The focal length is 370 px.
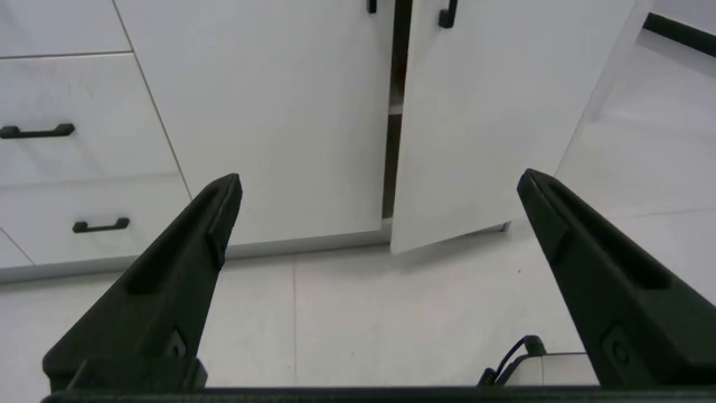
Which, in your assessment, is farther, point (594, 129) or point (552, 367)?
point (594, 129)

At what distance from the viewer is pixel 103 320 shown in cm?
7.2

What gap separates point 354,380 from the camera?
69.6cm

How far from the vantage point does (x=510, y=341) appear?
754mm

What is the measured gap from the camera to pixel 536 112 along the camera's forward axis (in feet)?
2.240

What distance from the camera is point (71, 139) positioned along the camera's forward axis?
1.994 ft

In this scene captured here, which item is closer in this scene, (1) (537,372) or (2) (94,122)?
(1) (537,372)

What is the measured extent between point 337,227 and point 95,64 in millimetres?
513

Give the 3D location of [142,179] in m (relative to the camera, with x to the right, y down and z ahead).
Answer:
(-0.395, -0.050, 0.673)

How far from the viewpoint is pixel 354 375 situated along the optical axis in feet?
2.305

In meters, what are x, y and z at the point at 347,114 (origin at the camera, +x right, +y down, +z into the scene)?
(-0.017, -0.164, 0.655)

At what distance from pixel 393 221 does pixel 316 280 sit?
9.25 inches

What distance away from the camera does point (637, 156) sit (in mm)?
1292

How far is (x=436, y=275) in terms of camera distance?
34.10 inches

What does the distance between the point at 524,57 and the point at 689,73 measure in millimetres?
1748

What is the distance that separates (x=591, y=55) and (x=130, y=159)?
32.44 inches

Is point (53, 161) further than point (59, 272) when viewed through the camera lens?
No

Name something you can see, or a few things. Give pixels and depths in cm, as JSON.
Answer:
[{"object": "door", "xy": [503, 112], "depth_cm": 66.8}]
